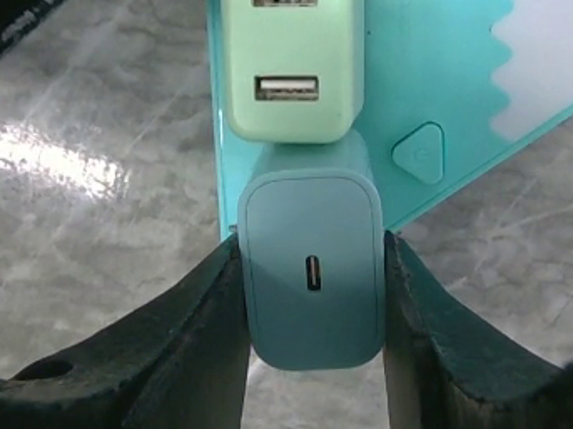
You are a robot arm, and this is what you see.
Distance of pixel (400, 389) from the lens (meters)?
0.111 meters

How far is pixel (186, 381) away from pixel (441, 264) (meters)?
0.147 meters

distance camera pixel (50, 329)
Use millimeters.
224 millimeters

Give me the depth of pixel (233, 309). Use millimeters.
128 millimeters

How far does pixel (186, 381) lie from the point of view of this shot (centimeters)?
9.3 centimeters

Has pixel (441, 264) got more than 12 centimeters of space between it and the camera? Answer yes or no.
yes

